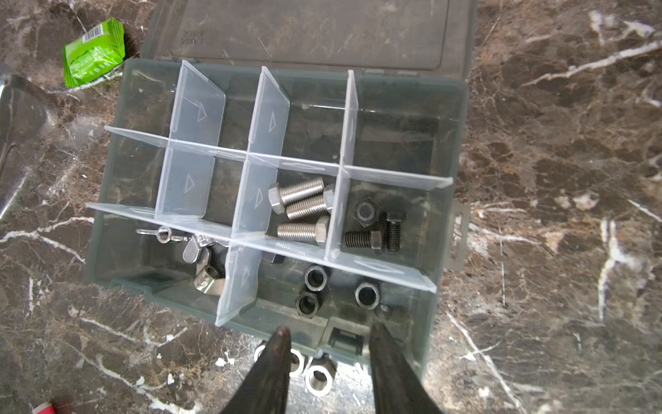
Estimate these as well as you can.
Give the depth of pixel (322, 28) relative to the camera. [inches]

9.1 inches.

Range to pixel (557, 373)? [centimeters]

17.6 centimeters.

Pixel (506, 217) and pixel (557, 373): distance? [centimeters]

11.5 centimeters.

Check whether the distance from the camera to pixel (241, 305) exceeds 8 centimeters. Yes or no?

Yes.

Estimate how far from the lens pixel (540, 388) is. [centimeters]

17.8 centimeters.

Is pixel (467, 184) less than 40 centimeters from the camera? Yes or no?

Yes.

